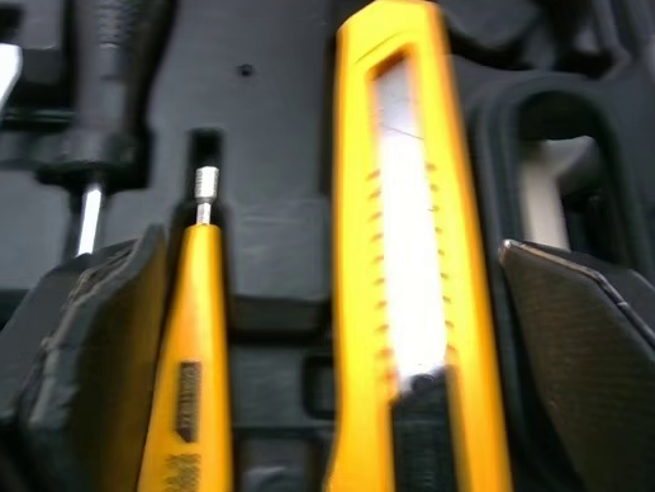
Depth to the spot at pixel 451,216, please.
1. 104 millimetres
2. 186 millimetres
=> 1.
Along the viewing direction, how far away is the yellow tester pen near 186,388?
1. 96 millimetres
2. 28 millimetres
3. 52 millimetres
=> 1.
Depth reading at the spot at pixel 422,429?
1. 199 millimetres
2. 91 millimetres
3. 433 millimetres
=> 2.
The spot at pixel 395,220 is how far from the camera?
1. 107 millimetres
2. 46 millimetres
3. 163 millimetres
4. 70 millimetres
=> 1.
Please give distance of the spot at pixel 39,45 from the yellow tester pen near 186,388.
1. 176 millimetres
2. 91 millimetres
=> 2.
I'd like the distance from the camera to the spot at pixel 39,45.
1. 435 millimetres
2. 832 millimetres
3. 119 millimetres
4. 227 millimetres
=> 3.
